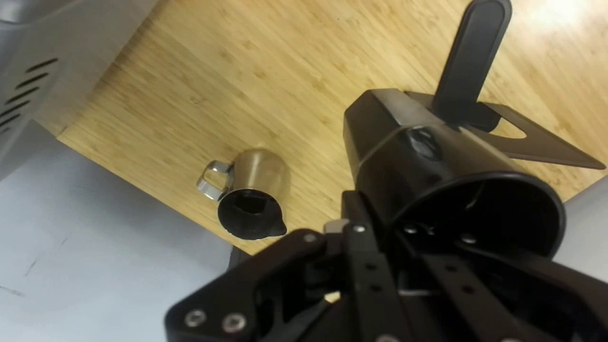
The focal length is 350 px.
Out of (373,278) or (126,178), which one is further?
(126,178)

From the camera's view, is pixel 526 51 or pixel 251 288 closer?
pixel 251 288

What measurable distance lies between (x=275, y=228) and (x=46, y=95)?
0.249m

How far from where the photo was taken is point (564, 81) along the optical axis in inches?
14.87

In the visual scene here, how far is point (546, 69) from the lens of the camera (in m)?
0.371

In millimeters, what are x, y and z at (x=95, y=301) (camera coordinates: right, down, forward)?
(-318, 198, 533)

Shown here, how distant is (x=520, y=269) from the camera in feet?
0.342

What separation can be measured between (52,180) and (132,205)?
13.5 centimetres

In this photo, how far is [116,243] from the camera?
2.008 feet

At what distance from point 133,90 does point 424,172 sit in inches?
14.44

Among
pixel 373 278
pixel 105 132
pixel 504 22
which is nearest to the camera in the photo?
pixel 373 278

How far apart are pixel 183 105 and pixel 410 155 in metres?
0.327

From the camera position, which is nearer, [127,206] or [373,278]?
[373,278]

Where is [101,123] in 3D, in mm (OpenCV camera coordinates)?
(-240, -58, 413)

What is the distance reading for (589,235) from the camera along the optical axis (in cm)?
50.5

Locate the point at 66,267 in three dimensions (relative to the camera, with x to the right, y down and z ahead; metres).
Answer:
(-0.364, 0.145, 0.535)

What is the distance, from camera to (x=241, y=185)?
373 mm

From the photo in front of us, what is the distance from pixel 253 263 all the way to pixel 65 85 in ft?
0.744

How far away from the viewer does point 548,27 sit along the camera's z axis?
350 millimetres

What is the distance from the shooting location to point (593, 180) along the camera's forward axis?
0.442m

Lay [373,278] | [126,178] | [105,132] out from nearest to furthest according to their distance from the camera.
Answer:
[373,278] < [105,132] < [126,178]

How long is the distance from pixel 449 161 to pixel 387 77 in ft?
0.896

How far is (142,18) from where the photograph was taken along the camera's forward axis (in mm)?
302
